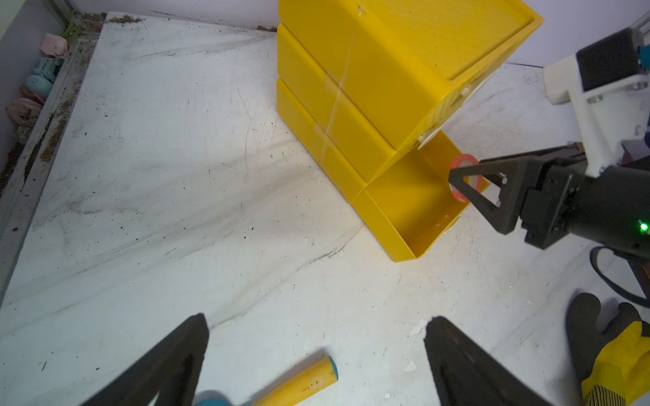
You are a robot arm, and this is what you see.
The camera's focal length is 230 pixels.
What's the camera's distance to the spot at (490, 334)? (in inches) Roughly is fine.
Answer:
13
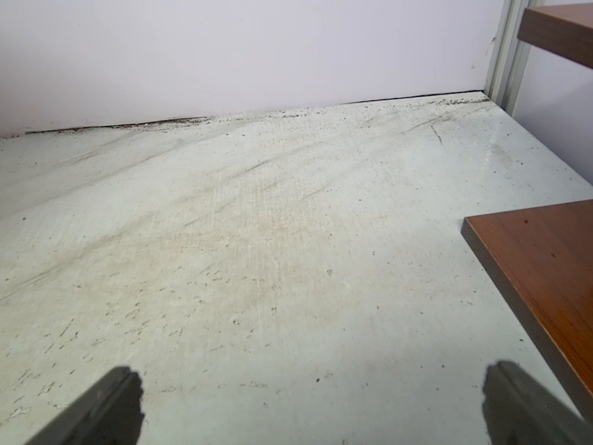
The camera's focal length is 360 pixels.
What's the camera's distance to the spot at (349, 411)? (in inches) Roughly is fine.
Answer:
8
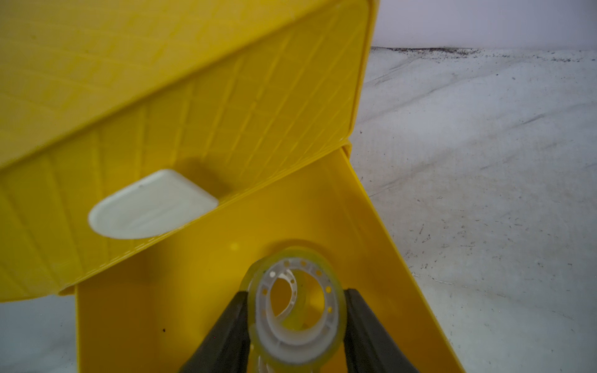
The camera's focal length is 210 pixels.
What's the camera's distance to the spot at (486, 30)? (in inches) Roughly is fine.
Answer:
11
